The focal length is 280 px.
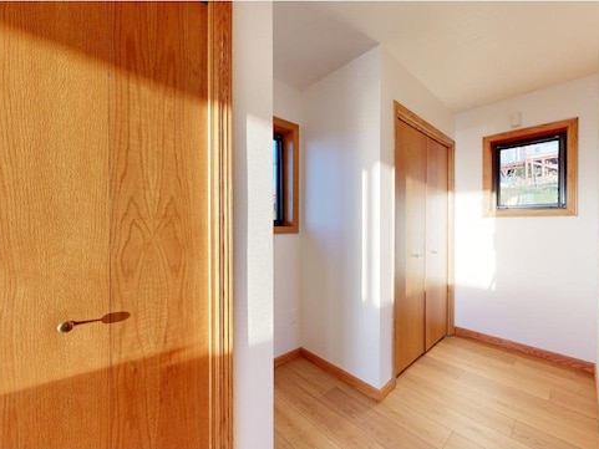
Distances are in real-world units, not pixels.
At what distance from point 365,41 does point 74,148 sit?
1.79 meters

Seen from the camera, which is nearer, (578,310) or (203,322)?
(203,322)

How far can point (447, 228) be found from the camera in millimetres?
2877

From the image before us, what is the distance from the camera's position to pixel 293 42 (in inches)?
73.3

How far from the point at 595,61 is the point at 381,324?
2.48 m

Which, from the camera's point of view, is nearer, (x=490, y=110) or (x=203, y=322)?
(x=203, y=322)

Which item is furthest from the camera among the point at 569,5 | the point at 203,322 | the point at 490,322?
the point at 490,322

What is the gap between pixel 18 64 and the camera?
703 mm

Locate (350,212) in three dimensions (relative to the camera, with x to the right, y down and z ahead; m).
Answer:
(0.39, -0.09, 2.09)

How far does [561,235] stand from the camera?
2.30 m

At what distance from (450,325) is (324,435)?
6.43ft

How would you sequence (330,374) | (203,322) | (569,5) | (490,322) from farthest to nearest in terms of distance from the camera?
(490,322) > (330,374) > (569,5) > (203,322)

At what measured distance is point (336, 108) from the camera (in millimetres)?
2175

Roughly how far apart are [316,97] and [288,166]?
62cm

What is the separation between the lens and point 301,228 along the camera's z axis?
98.7 inches

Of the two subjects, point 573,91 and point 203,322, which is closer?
point 203,322

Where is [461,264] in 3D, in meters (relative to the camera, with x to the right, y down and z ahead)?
(1.72, 0.42, 2.89)

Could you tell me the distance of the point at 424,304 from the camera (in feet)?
8.19

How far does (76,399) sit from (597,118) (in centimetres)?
351

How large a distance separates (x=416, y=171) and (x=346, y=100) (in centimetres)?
84

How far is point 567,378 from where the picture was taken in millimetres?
2064

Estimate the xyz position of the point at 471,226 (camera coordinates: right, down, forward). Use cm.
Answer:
(178, 3, 281)

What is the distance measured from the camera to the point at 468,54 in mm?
1923
